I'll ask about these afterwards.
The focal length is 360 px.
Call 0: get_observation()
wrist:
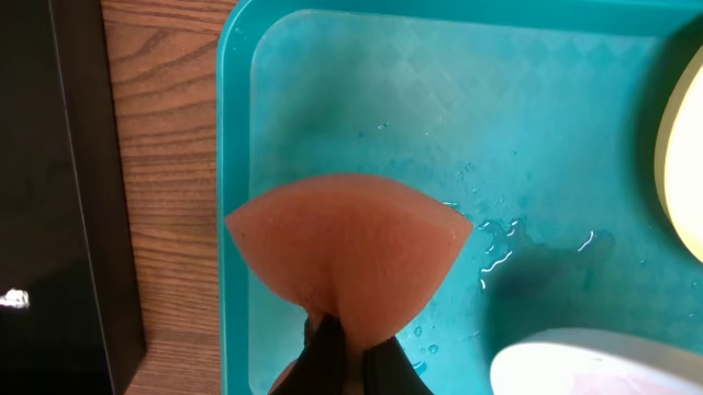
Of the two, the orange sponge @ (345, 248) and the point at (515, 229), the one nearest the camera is the orange sponge @ (345, 248).
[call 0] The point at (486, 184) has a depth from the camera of 8.4 inches.
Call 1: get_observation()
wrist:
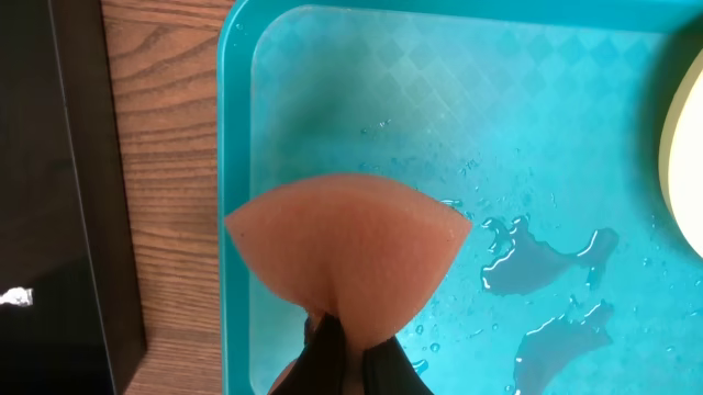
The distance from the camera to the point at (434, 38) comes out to 7.6 inches.
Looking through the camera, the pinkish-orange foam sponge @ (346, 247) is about 3.3 inches away.
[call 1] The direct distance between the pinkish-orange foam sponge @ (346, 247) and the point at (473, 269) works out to 6.5 inches.
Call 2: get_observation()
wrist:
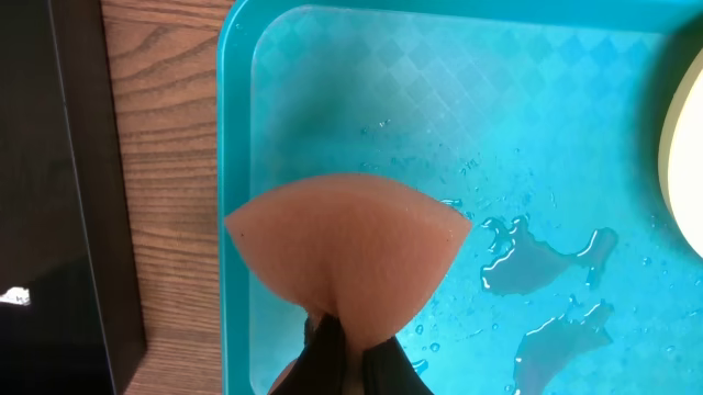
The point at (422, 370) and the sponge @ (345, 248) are 7.8 inches apart.
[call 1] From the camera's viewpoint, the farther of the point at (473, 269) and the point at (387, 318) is the point at (473, 269).
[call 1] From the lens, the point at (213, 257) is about 9.1 inches away.
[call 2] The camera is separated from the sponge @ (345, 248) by 3.3 inches.
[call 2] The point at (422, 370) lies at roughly 9.6 inches from the camera.
